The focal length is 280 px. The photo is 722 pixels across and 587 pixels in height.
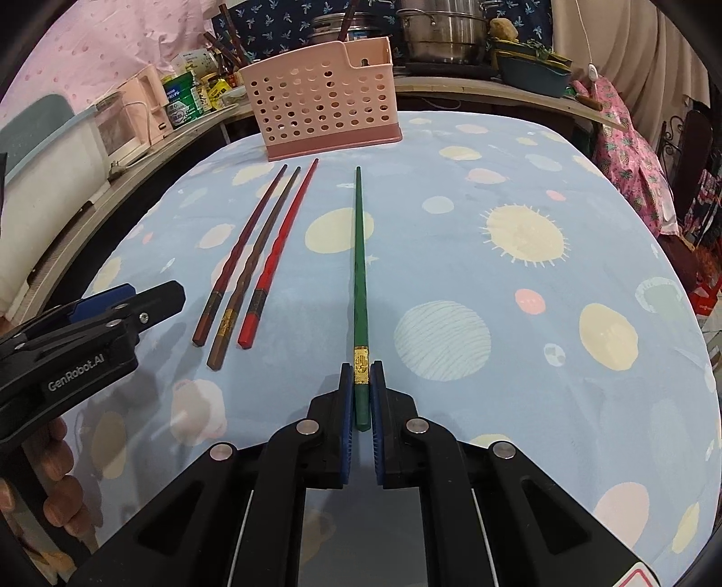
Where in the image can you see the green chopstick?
(361, 270)

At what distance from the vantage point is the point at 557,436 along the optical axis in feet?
0.302

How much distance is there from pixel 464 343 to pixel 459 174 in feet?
0.587

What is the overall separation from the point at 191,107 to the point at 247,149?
21.57 inches

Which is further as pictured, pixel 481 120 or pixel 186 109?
pixel 186 109

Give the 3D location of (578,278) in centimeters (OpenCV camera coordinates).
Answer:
(13.9, -1.6, 14.1)

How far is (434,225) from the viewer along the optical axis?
18.9cm

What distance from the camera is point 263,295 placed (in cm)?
16.9

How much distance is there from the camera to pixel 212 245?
222 mm

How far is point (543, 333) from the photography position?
0.411ft

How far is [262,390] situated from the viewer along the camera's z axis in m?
0.132

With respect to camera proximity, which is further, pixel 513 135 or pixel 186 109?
pixel 186 109

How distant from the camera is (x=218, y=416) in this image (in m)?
0.125

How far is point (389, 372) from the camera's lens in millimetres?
129

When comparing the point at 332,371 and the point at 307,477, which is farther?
the point at 332,371

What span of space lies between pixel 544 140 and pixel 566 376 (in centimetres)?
37.3

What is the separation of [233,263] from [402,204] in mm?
140

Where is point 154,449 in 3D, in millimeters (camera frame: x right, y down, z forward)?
(-123, 86, 113)
